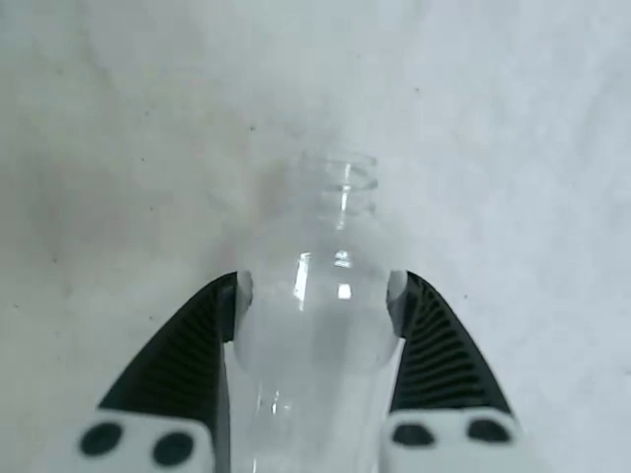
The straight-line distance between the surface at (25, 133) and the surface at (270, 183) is 7.1cm.
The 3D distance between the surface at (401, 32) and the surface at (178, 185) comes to 7.6cm.
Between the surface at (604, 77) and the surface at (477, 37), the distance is 3.7cm.
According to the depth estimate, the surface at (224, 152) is 12.9cm from the camera.
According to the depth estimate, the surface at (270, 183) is 13.2cm from the camera.
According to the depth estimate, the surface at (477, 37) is 11.7cm from the camera.
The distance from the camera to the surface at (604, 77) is 12.1cm.
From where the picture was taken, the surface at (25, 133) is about 12.7cm away.
